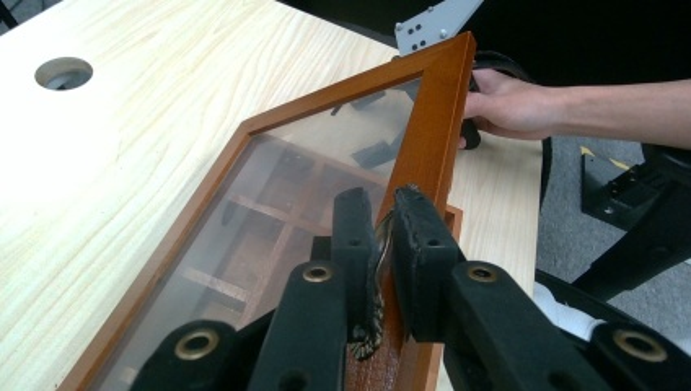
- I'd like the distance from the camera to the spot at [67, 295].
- 25.8 cm
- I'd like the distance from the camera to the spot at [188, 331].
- 6.0 cm
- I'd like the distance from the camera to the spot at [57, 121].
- 33.0 cm
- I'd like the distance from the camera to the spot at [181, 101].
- 37.0 cm
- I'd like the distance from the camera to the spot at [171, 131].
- 34.9 cm
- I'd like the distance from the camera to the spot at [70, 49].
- 37.8 cm
